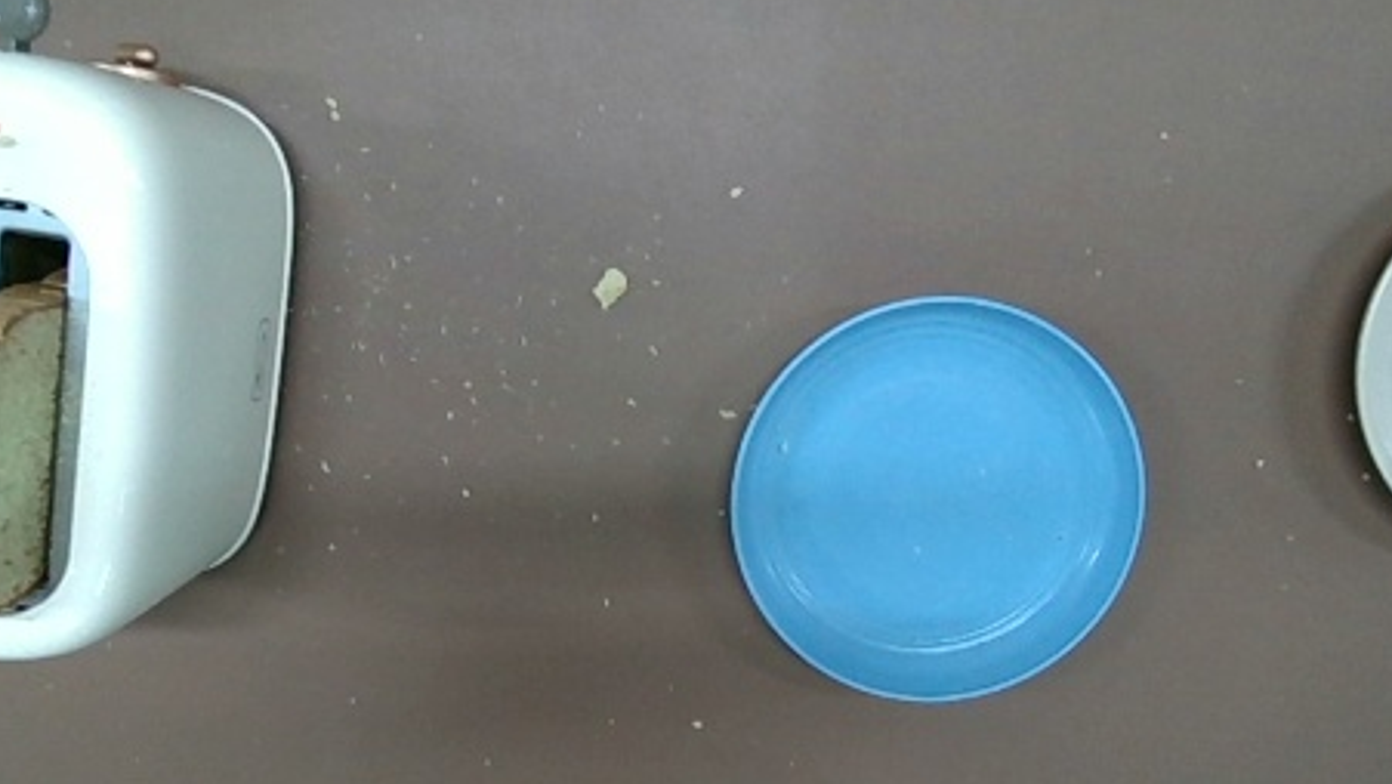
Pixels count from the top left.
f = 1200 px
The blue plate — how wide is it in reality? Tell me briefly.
I'd put it at 19.8 centimeters.
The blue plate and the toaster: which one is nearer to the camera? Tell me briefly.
Closer: the toaster
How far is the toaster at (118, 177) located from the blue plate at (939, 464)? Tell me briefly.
It's about 38.5 centimeters.
